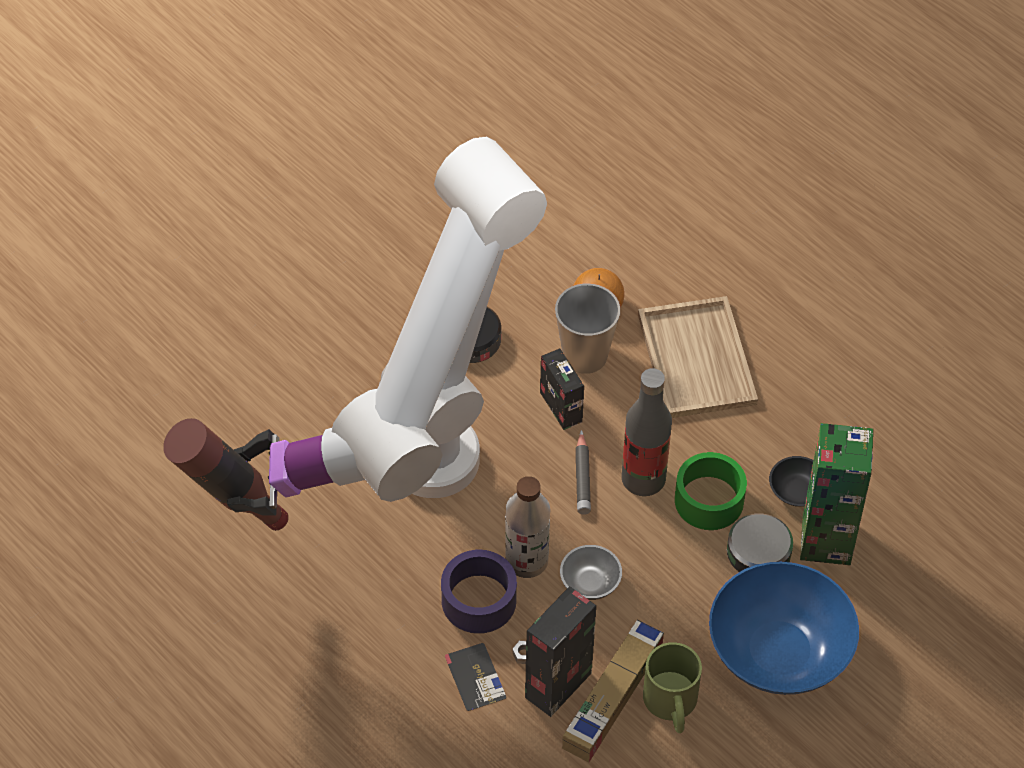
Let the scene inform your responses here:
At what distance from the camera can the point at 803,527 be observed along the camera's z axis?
3266 millimetres

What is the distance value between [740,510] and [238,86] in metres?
1.04

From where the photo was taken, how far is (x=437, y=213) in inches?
142.04

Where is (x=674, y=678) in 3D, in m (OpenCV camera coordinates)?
(0.207, 0.375, 3.165)

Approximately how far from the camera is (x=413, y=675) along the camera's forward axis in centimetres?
317.0

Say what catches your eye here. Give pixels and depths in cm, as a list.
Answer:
- box (561, 389): 332.6 cm

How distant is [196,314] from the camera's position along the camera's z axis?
349.9cm

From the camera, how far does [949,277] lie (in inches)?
139.63

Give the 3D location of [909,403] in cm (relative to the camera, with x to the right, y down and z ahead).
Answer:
(54.6, 2.7, 341.9)

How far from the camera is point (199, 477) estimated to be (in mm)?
3010

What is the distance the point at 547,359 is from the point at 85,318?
0.67 metres

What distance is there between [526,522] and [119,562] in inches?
21.60

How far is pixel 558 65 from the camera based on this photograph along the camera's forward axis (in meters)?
3.78

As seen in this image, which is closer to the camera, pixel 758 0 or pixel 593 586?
pixel 593 586

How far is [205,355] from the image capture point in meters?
3.46

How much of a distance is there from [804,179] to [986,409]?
466 millimetres

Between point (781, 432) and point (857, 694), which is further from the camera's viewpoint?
point (781, 432)
